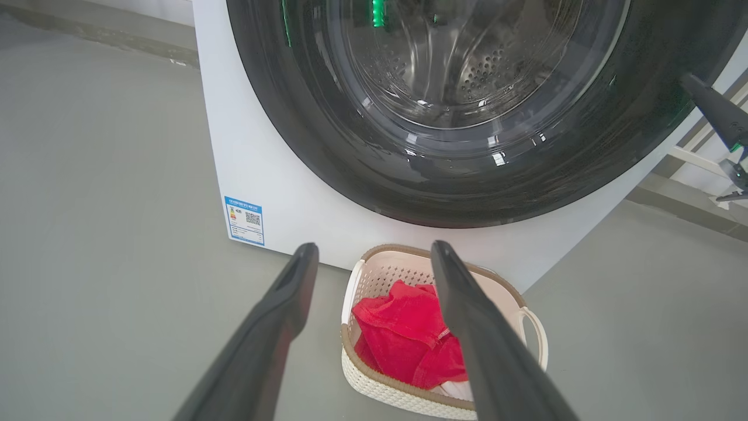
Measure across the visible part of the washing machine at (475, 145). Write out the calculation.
True span ≈ 58.3 cm
Edge pixels: (212, 145), (672, 145)
Span in pixels = 672 - 212 = 460 px
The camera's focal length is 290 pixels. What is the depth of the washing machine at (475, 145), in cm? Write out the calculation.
Distance from the camera = focal length · true span / span in pixels = 290 · 58.3 / 460 = 36.8 cm
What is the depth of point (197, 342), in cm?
41.8
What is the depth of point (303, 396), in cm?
40.1
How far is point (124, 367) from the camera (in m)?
0.374
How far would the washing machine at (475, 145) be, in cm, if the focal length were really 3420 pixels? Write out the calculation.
Distance from the camera = focal length · true span / span in pixels = 3420 · 58.3 / 460 = 433.4 cm
